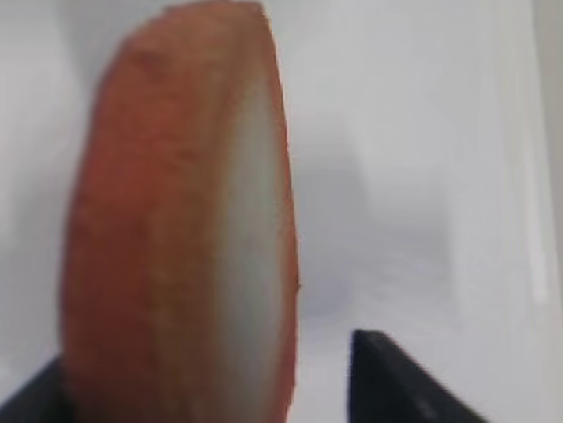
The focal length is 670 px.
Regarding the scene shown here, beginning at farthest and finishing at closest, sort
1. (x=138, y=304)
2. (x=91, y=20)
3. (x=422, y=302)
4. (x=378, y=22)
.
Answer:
(x=422, y=302) > (x=378, y=22) > (x=91, y=20) > (x=138, y=304)

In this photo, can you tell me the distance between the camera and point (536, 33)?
7.34 inches

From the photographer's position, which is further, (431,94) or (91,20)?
(431,94)

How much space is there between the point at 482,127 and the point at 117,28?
0.100m

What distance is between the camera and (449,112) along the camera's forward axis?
185 mm

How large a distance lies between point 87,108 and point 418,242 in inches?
3.80

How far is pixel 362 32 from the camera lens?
17.3cm

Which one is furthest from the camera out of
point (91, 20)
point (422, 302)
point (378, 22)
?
point (422, 302)

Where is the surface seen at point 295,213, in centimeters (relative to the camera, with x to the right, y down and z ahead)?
(0.4, 0.1, 17.8)

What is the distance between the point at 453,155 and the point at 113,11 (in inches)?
3.82

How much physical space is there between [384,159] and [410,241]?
0.98 inches

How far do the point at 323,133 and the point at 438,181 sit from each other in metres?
0.036

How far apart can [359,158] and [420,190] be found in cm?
2.0

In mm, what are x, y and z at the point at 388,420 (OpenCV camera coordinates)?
(15, 30, 98)

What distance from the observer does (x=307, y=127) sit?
0.571 ft

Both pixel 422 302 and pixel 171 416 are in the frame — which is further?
pixel 422 302

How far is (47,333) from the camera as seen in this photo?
0.165m

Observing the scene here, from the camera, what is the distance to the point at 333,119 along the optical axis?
176 mm

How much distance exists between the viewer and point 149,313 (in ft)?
0.268

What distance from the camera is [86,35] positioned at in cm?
15.2

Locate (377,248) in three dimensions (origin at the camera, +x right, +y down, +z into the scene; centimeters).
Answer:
(2.6, 1.0, 18.8)

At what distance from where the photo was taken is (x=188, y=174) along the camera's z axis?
0.280 ft

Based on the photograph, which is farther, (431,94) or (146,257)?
(431,94)
